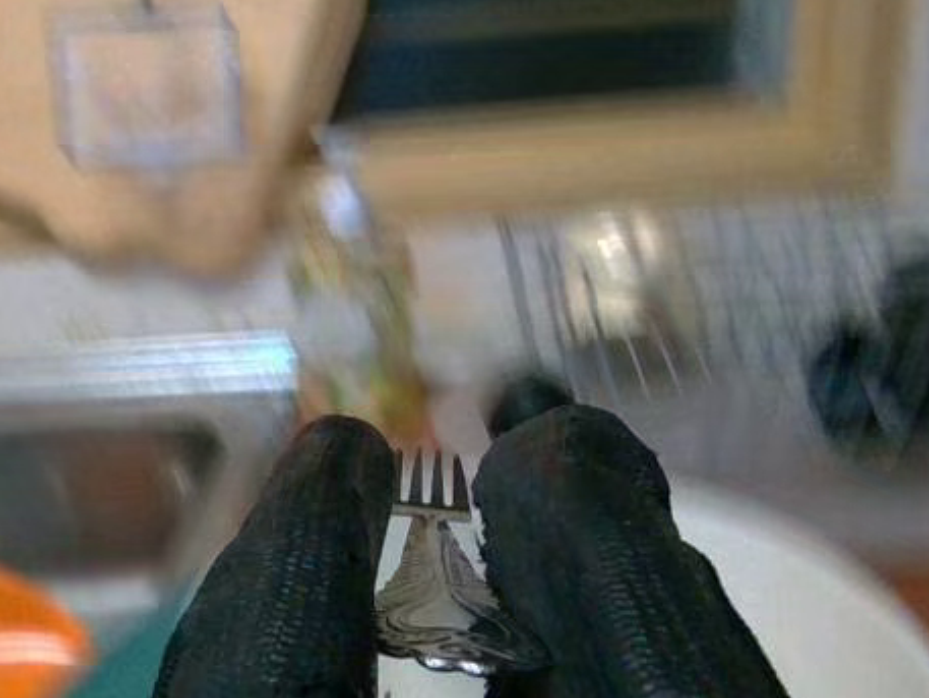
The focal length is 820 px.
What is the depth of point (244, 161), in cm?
61.1
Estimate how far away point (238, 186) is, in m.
0.618
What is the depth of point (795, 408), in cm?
41.1
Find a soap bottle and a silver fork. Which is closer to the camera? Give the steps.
Soap bottle: pixel (350, 271), depth ≈ 51.1 cm
Silver fork: pixel (421, 631), depth ≈ 8.1 cm
Depths: 8.1 < 51.1
Answer: silver fork
